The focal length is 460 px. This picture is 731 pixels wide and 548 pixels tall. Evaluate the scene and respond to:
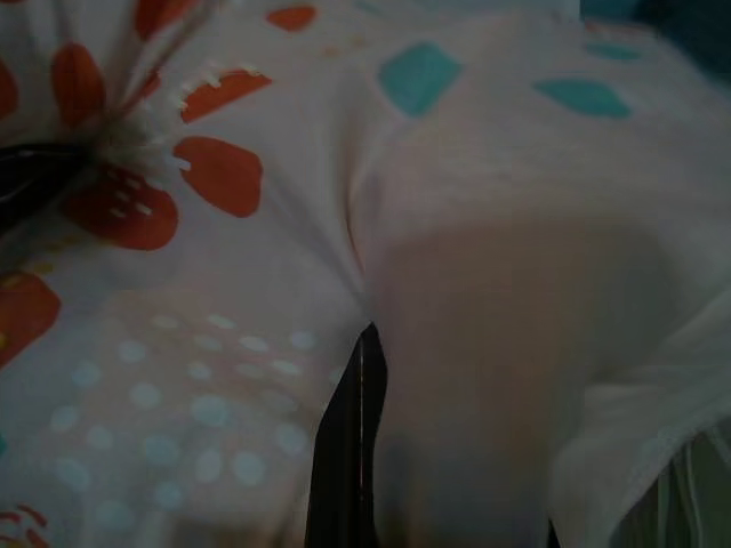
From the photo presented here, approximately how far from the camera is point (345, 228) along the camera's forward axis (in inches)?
4.38

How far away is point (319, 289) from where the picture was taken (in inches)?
4.62

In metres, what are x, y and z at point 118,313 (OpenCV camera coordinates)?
(-0.064, 0.012, 0.122)

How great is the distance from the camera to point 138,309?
0.12 meters

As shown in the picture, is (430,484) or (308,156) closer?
(430,484)

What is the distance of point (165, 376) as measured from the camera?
109mm

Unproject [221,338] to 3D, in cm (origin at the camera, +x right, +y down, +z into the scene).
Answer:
(-3.6, 1.8, 12.0)

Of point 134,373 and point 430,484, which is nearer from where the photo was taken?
point 430,484

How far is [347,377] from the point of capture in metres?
0.08

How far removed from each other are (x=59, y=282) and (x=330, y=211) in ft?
0.27

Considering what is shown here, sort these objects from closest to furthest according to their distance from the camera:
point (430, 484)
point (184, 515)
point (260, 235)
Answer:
point (430, 484) → point (184, 515) → point (260, 235)

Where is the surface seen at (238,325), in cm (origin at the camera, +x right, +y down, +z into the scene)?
(-3.2, 1.5, 12.1)

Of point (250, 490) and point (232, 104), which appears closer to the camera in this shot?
point (250, 490)

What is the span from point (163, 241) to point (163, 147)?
28 mm

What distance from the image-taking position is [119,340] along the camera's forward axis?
4.56 inches

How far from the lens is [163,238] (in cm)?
13.4

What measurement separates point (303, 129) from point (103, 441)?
83mm

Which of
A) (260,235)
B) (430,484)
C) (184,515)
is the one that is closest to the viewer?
(430,484)

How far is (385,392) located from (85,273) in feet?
0.33

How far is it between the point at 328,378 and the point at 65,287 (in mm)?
80

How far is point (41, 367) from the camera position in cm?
11.0

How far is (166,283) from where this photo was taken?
12.8cm
